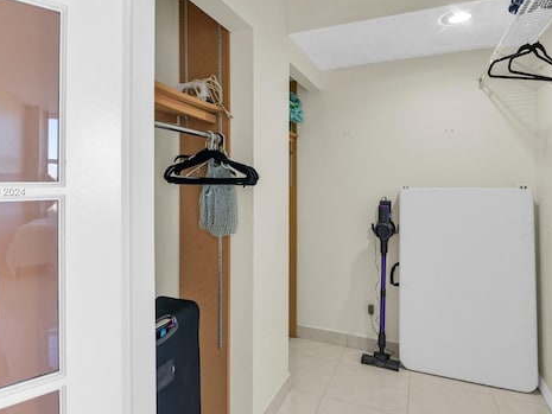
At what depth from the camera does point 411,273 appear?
8.69ft

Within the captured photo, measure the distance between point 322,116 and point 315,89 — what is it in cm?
25

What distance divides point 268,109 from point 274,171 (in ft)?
1.25

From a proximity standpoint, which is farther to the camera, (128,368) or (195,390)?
(195,390)

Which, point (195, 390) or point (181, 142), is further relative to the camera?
point (181, 142)

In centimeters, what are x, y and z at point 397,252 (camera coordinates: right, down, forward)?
(101, 37, 282)

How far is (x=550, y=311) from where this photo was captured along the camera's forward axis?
2.25m

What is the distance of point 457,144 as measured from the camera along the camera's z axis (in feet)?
8.70

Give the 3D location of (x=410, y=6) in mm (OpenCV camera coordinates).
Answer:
(809, -1226, 1970)

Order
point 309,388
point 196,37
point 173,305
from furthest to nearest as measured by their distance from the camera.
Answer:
point 309,388 → point 196,37 → point 173,305

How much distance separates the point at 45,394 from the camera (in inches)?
25.4

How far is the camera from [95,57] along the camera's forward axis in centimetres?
66

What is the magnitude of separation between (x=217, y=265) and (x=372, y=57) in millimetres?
2107

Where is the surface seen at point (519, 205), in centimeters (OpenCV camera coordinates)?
(171, -2, 242)

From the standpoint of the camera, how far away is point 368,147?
287 cm

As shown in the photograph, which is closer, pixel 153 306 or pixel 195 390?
pixel 153 306

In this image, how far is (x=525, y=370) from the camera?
2.39 m

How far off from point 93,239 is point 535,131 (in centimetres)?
297

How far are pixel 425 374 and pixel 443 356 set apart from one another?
193mm

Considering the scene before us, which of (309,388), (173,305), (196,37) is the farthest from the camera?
(309,388)

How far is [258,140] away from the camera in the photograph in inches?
70.3

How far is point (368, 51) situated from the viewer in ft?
8.37

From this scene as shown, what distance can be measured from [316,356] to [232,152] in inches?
77.7
